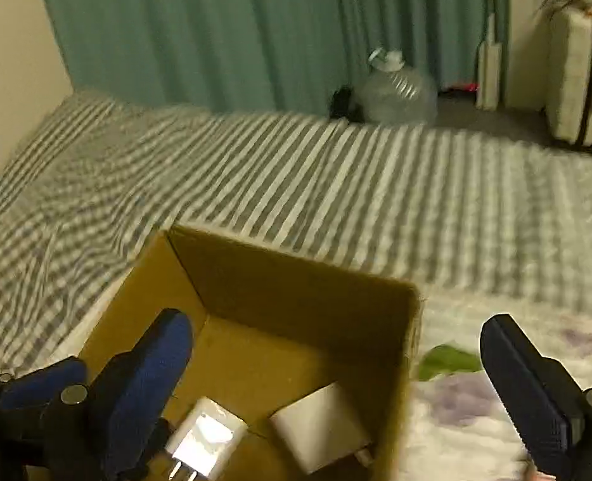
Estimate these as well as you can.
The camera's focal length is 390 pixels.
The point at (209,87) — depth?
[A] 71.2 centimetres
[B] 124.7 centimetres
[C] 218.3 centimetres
[B] 124.7 centimetres
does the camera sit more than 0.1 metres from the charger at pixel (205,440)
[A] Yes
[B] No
[A] Yes
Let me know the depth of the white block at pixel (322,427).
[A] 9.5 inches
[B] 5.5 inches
[A] 9.5 inches
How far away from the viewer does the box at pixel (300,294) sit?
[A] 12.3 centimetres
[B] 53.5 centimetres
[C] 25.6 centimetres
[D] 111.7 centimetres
[C] 25.6 centimetres
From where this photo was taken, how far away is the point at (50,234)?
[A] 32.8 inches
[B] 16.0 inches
[B] 16.0 inches
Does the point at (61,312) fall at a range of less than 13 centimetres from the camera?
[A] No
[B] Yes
[A] No
